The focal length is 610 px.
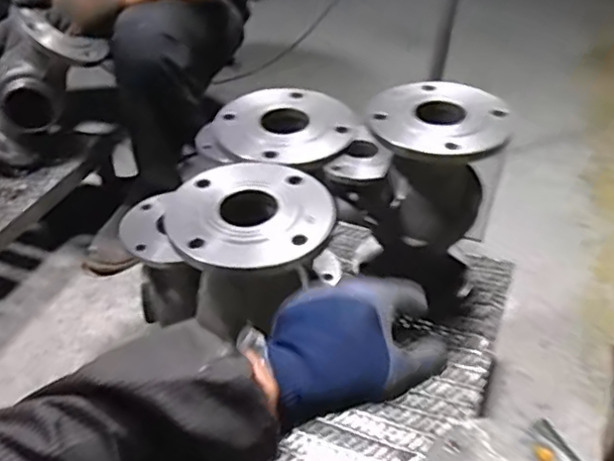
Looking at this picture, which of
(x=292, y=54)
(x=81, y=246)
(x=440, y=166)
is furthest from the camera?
(x=292, y=54)

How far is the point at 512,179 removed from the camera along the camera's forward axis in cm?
151.0

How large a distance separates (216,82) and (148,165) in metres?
0.30

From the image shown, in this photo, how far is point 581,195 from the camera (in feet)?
4.79

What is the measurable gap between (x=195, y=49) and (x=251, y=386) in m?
0.88

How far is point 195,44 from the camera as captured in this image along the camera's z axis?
1097 millimetres

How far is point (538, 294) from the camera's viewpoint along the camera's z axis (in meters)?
1.27

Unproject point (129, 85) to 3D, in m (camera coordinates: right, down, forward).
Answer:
(-0.336, -0.269, 1.133)

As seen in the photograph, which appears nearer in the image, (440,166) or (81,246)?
(440,166)

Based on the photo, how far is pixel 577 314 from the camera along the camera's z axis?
4.011ft

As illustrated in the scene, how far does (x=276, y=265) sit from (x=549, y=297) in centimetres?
83.1

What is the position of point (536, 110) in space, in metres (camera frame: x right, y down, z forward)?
(0.599, -0.315, 1.744)

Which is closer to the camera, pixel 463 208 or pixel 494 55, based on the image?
pixel 463 208

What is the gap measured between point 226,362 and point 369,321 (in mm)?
113

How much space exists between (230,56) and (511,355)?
87.4 cm

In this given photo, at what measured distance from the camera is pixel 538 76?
197.9 centimetres

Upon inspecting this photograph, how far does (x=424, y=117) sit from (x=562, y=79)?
4.530 feet

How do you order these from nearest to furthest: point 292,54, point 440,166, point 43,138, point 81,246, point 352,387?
point 352,387 < point 440,166 < point 43,138 < point 81,246 < point 292,54

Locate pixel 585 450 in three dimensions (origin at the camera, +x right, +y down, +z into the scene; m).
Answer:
(0.416, 0.336, 0.971)

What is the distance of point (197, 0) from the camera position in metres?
1.09

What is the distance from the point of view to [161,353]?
34.7 centimetres

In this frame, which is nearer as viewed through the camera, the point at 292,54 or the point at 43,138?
the point at 43,138

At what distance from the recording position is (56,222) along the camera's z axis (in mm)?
1369
